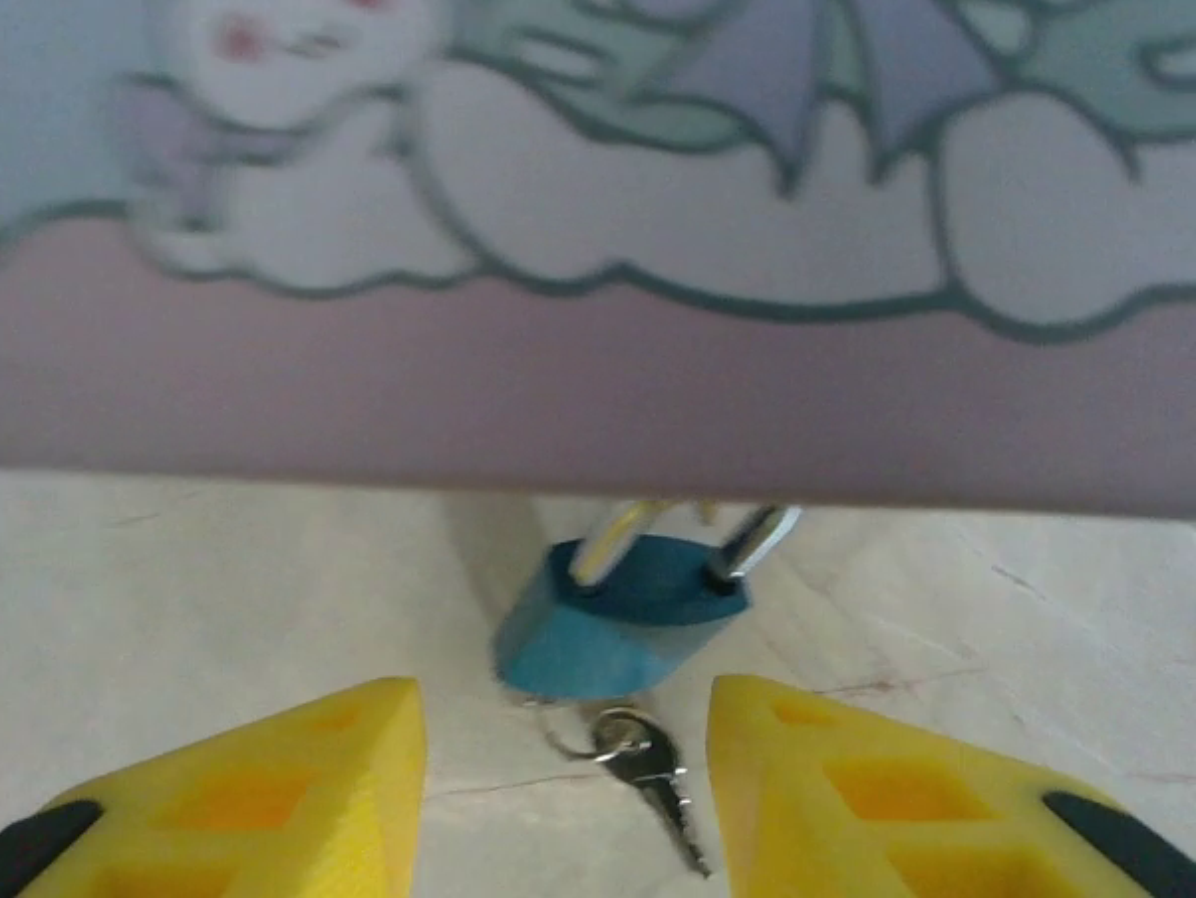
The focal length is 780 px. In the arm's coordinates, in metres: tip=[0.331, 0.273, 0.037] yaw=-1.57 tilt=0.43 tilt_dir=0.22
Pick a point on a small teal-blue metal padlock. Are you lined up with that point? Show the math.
Small teal-blue metal padlock: pixel (620, 624)
Going straight down, the gripper lands at: (566, 703)
Offset right in the image ≈ 0.007 m
Offset up in the image ≈ 0.012 m
Image right, in the arm's axes = (cos(yaw), sin(yaw)) = (cos(-1.57), sin(-1.57)) = (0.001, -1.000)
Image up, in the arm's axes = (-sin(yaw), cos(yaw)) = (1.000, 0.001)
Move = offset right × image right + offset up × image up = 0.007 × (0.001, -1.000) + 0.012 × (1.000, 0.001) = (0.012, -0.007) m
Goal = tip + move = (0.331, 0.273) + (0.012, -0.007) = (0.343, 0.266) m
Distance to move = √(0.012² + (-0.007)²) = 0.014 m
Lined up (within 0.02 m)? 0.014 < 0.02, so yes
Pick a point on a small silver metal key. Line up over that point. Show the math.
Small silver metal key: pixel (656, 789)
Going straight down, the gripper lands at: (566, 703)
Offset right in the image ≈ 0.011 m
Offset up in the image ≈ -0.021 m
Image right, in the arm's axes = (cos(yaw), sin(yaw)) = (cos(-1.57), sin(-1.57)) = (0.001, -1.000)
Image up, in the arm's axes = (-sin(yaw), cos(yaw)) = (1.000, 0.001)
Move = offset right × image right + offset up × image up = 0.011 × (0.001, -1.000) + (-0.021) × (1.000, 0.001) = (-0.021, -0.011) m
Goal = tip + move = (0.331, 0.273) + (-0.021, -0.011) = (0.310, 0.262) m
Distance to move = √((-0.021)² + (-0.011)²) = 0.024 m
Lined up before the move (within 0.02 m)? 0.024 ≥ 0.02, so no
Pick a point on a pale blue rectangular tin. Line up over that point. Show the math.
Pale blue rectangular tin: pixel (561, 243)
Going straight down, the gripper lands at: (566, 703)
Offset right in the image ≈ 0.005 m
Offset up in the image ≈ 0.046 m
Image right, in the arm's axes = (cos(yaw), sin(yaw)) = (cos(-1.57), sin(-1.57)) = (0.001, -1.000)
Image up, in the arm's axes = (-sin(yaw), cos(yaw)) = (1.000, 0.001)
Move = offset right × image right + offset up × image up = 0.005 × (0.001, -1.000) + 0.046 × (1.000, 0.001) = (0.046, -0.005) m
Goal = tip + move = (0.331, 0.273) + (0.046, -0.005) = (0.377, 0.268) m
Distance to move = √(0.046² + (-0.005)²) = 0.046 m
Lined up before the move (within 0.02 m)? 0.046 ≥ 0.02, so no
